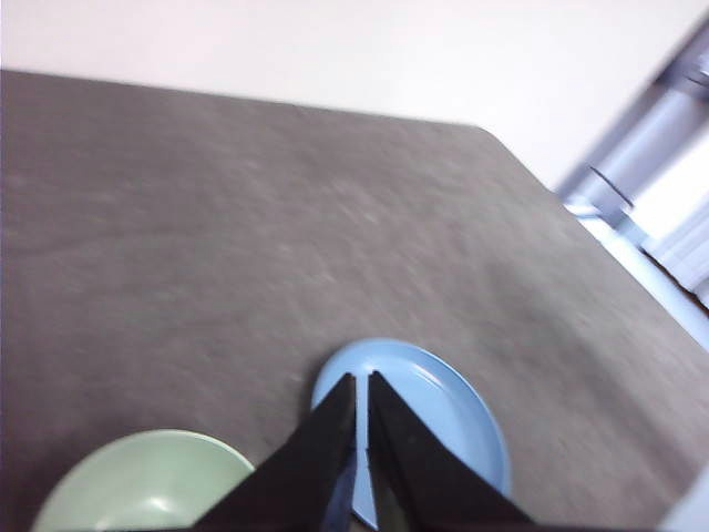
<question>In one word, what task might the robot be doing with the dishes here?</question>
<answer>Tidying</answer>
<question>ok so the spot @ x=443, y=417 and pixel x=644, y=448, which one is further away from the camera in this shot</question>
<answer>Pixel x=644, y=448</answer>
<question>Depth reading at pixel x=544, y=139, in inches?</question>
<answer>Around 54.8 inches</answer>
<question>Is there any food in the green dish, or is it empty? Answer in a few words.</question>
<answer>It looks empty.</answer>
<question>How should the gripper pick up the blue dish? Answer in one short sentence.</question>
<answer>Grip it gently by the rim and keep it level.</answer>
